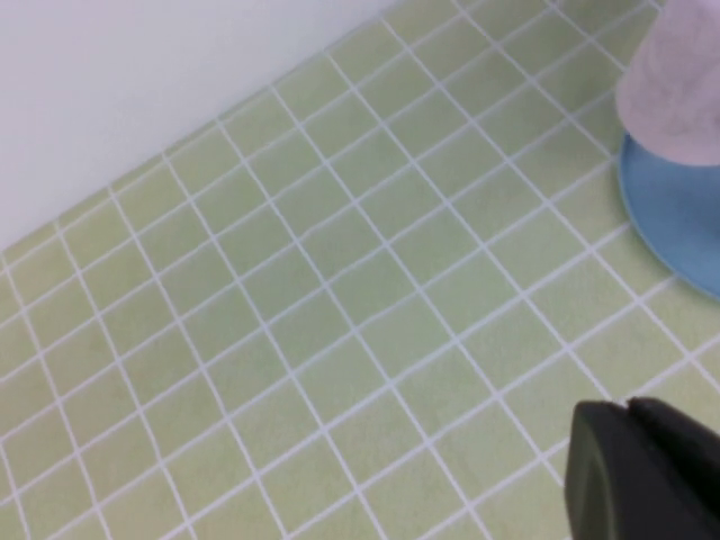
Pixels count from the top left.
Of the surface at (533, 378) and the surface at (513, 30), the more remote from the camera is the surface at (513, 30).
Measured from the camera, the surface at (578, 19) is 50 centimeters away.
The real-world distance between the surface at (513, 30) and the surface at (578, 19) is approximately 5 centimeters.
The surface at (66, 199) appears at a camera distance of 54 centimeters.
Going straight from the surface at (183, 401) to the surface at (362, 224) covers 17 centimeters.
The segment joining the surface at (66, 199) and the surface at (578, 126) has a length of 38 centimeters.
